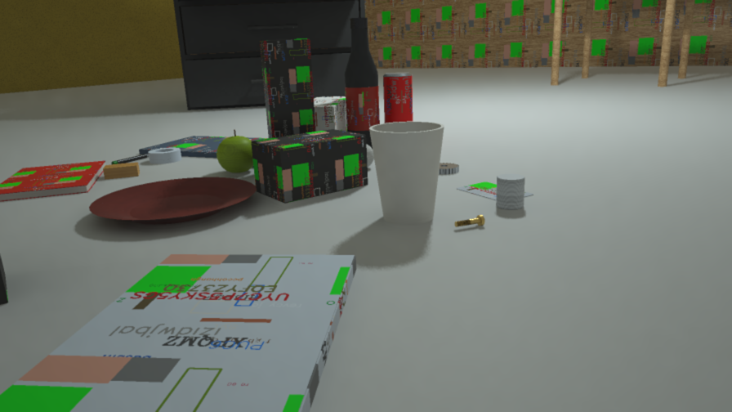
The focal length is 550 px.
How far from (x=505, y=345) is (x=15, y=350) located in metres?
0.327

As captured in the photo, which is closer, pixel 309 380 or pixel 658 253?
pixel 309 380

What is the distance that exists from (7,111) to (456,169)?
194.3cm

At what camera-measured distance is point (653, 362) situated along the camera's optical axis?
33.0 cm

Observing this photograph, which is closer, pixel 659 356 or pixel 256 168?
pixel 659 356

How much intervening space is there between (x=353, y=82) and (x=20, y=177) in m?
0.552

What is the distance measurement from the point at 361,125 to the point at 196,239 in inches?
18.58

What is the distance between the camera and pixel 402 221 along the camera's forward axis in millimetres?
595

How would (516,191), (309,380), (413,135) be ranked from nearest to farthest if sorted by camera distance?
(309,380) → (413,135) → (516,191)

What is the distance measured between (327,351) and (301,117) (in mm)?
511

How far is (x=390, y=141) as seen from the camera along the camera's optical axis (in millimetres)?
564

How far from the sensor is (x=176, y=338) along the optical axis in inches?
13.92

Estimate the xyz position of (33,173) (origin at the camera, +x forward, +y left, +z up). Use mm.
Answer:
(884, 530, 52)

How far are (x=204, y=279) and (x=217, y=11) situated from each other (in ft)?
4.959

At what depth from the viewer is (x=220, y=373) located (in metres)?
0.313

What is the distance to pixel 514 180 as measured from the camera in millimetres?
621

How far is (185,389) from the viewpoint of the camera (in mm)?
300

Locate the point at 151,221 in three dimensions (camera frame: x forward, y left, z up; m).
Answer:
(0.621, 0.240, -0.017)

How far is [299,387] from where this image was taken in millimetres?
298

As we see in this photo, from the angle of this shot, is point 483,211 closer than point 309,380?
No

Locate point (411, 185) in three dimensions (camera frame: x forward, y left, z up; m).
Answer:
(0.578, -0.047, 0.021)

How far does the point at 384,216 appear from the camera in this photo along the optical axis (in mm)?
613

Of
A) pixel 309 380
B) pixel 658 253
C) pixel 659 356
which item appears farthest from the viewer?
pixel 658 253
